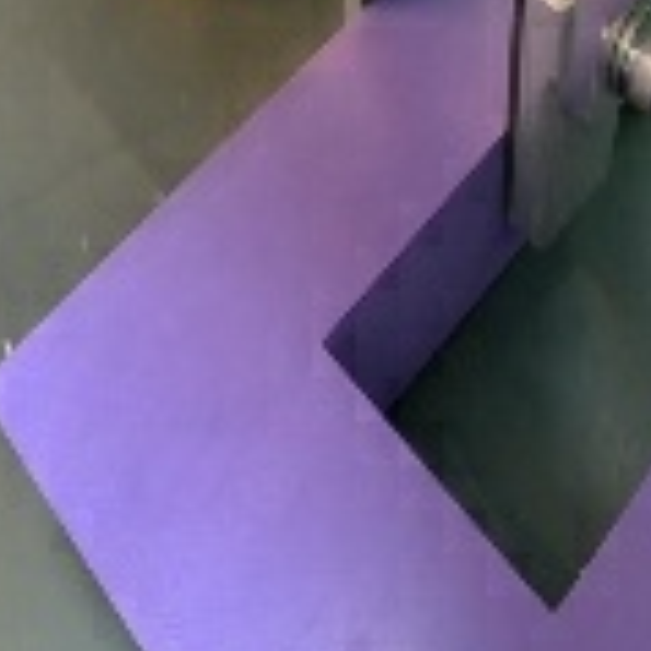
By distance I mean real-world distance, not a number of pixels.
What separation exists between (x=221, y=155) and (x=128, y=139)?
40mm

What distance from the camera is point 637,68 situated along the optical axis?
116mm

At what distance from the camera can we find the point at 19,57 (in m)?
0.18

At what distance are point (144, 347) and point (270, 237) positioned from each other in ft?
0.07

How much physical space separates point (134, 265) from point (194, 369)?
18 millimetres

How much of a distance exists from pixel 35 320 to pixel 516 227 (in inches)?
3.41

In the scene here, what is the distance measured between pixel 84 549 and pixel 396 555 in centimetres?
4.1

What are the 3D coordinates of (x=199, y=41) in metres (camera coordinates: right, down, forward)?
(-0.026, -0.045, 0.181)

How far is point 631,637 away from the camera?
0.10 m

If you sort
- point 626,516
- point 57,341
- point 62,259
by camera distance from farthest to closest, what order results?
point 62,259 → point 57,341 → point 626,516

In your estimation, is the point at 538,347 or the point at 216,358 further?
the point at 538,347

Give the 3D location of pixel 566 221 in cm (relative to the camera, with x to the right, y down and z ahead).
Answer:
(4.3, -1.4, 14.8)

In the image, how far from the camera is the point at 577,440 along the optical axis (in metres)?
0.14

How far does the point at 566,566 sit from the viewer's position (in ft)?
0.44

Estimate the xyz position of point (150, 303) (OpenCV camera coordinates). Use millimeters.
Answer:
(-26, -3, 131)

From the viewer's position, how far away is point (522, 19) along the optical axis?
12.0 cm

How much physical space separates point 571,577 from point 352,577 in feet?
0.14

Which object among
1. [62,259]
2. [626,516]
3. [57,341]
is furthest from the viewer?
[62,259]

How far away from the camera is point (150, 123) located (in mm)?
174

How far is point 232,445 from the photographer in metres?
0.12

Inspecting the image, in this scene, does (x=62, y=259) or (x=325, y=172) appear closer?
(x=325, y=172)

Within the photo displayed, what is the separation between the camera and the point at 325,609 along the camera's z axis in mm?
109
